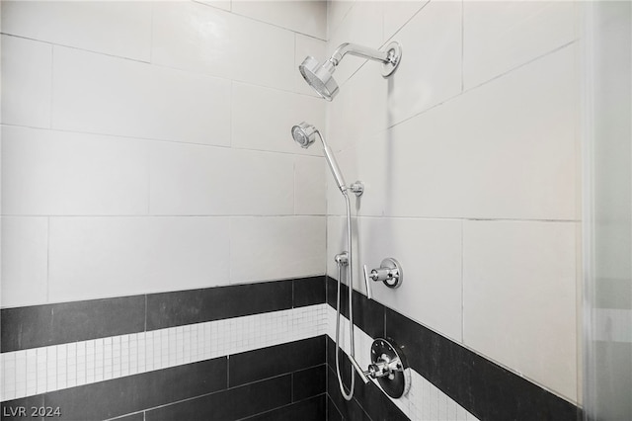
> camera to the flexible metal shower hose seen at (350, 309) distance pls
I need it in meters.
It's 1.165 m away.
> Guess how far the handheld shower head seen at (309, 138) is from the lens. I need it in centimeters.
Depth: 106.2 cm.
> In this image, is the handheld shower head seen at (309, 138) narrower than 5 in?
yep
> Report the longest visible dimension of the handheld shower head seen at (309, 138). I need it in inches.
My estimate is 10.8 in.
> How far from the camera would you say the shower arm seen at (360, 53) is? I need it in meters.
About 0.948 m from the camera.
